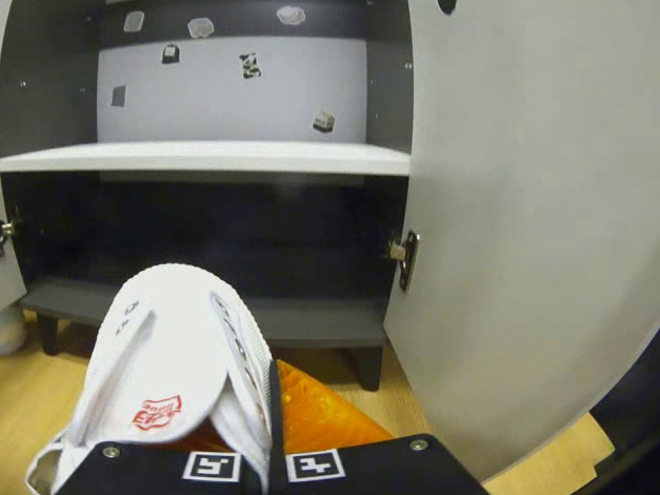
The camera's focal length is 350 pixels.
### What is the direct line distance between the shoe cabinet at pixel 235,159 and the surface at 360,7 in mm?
446 millimeters

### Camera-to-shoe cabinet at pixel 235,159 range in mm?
286 millimeters

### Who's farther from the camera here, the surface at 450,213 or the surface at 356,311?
the surface at 356,311

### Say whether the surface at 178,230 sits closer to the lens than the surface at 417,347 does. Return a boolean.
false

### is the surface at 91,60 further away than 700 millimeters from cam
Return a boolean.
false

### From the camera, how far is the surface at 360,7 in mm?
451 millimeters

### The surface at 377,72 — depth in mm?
453 millimeters

